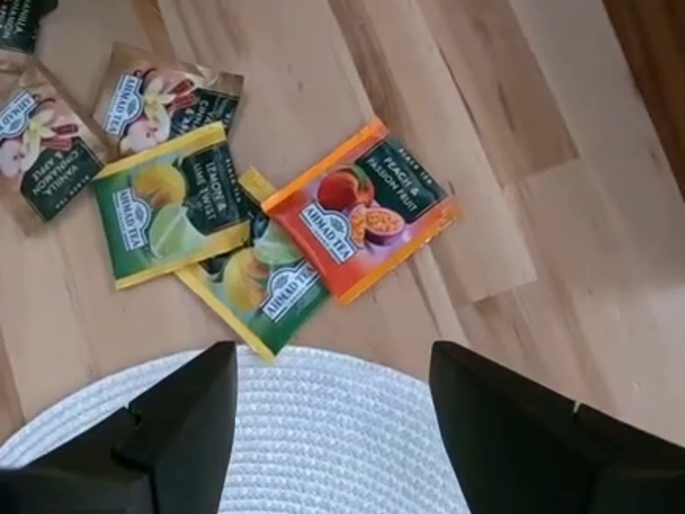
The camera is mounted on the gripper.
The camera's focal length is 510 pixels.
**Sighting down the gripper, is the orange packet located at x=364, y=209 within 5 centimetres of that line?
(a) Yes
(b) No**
(a) Yes

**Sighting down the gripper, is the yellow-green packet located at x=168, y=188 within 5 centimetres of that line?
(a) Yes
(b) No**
(b) No

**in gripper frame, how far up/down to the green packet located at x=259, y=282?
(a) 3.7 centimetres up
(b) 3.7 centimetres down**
(b) 3.7 centimetres down

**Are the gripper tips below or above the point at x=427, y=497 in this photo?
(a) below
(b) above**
(b) above

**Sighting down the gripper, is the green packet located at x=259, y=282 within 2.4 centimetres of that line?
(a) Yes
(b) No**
(b) No

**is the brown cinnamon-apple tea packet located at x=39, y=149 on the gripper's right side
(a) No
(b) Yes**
(a) No

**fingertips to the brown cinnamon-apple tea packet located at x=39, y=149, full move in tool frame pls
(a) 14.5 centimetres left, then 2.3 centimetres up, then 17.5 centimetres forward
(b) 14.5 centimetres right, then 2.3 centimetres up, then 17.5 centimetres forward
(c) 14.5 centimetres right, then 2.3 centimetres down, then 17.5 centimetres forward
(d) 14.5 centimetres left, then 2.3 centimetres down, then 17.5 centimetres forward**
(a) 14.5 centimetres left, then 2.3 centimetres up, then 17.5 centimetres forward

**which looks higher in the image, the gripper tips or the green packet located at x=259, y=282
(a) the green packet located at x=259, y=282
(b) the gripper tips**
(a) the green packet located at x=259, y=282

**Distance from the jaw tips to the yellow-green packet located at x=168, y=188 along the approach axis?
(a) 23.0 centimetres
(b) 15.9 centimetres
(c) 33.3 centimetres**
(b) 15.9 centimetres

